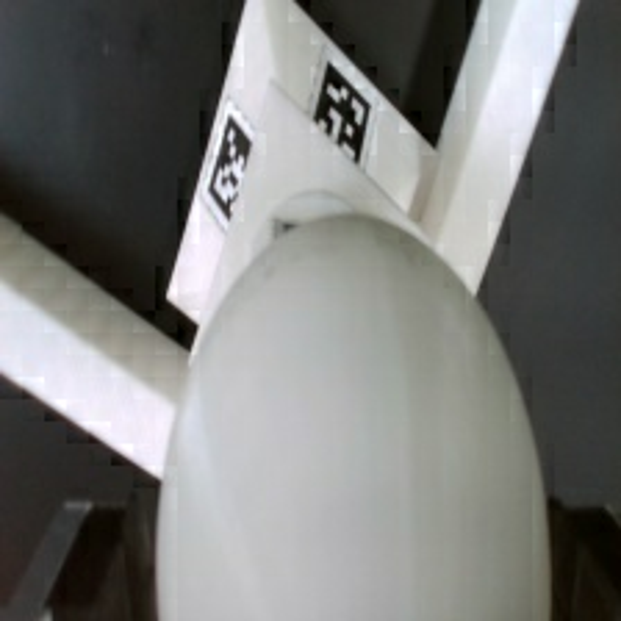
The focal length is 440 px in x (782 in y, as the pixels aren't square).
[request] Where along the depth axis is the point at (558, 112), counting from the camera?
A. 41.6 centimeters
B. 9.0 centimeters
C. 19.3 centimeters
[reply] C.
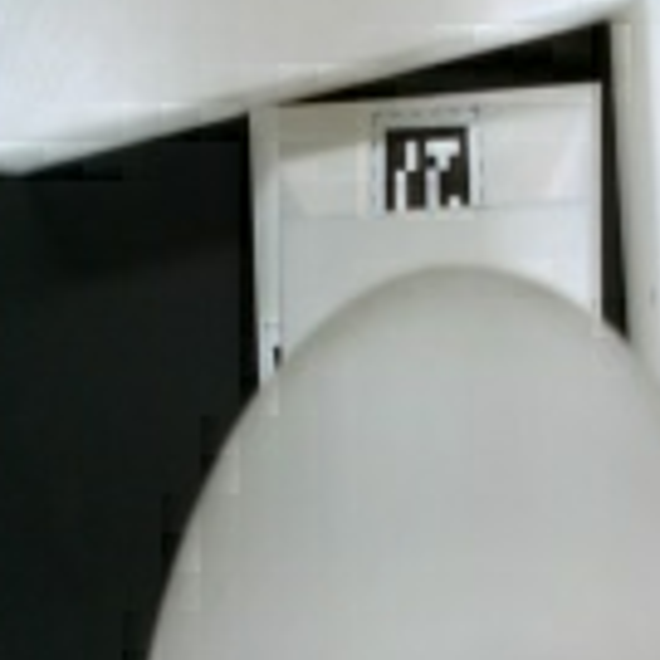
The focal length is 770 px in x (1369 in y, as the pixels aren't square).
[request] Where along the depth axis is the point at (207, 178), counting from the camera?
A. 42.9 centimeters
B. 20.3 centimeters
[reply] B.
